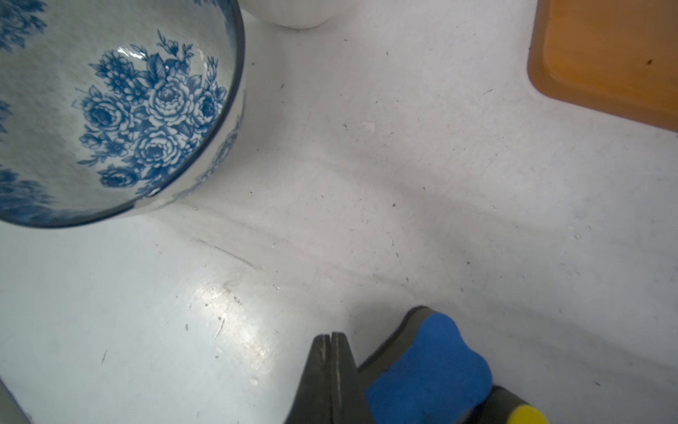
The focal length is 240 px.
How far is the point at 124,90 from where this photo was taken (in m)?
0.128

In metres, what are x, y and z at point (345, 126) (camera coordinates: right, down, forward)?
(0.009, -0.048, 0.143)

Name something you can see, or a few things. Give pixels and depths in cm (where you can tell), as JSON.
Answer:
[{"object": "blue eraser", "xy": [429, 370], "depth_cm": 10.3}, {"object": "patterned bowl", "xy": [234, 73]}, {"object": "shelf", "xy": [605, 54], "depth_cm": 14.2}, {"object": "table", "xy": [367, 190], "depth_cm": 13.6}, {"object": "white bowl", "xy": [293, 14], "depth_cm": 13.2}, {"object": "yellow eraser", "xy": [528, 415]}]

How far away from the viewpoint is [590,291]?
0.414 feet

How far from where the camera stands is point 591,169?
0.139 metres

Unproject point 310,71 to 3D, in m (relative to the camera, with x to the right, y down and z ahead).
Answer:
(-0.012, -0.082, 0.149)

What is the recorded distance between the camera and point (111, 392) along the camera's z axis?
117 millimetres

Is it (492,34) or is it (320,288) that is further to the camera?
(492,34)

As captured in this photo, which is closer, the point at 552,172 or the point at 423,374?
the point at 423,374

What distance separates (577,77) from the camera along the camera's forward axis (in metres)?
0.139

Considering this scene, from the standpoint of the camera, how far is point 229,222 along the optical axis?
0.132 metres

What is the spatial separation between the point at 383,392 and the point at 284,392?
0.050 m

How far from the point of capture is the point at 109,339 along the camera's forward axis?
0.398ft

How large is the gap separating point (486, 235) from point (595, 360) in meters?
0.076

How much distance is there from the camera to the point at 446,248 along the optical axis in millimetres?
130

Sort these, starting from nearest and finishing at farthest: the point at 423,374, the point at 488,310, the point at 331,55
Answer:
the point at 423,374 < the point at 488,310 < the point at 331,55

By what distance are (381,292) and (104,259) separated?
0.150 metres

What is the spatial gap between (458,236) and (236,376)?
0.135 m
